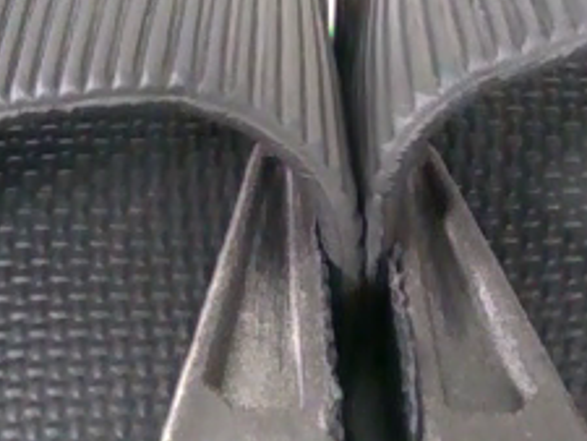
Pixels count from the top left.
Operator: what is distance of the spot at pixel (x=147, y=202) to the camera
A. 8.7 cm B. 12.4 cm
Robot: B. 12.4 cm
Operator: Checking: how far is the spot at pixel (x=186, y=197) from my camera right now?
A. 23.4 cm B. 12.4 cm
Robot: B. 12.4 cm
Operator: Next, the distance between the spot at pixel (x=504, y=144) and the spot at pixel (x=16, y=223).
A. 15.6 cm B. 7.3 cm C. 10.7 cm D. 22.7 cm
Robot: B. 7.3 cm
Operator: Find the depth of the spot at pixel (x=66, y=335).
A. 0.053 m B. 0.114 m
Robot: B. 0.114 m
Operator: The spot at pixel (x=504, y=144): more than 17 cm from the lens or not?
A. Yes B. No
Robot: B. No
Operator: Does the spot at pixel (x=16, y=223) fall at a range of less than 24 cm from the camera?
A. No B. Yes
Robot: B. Yes
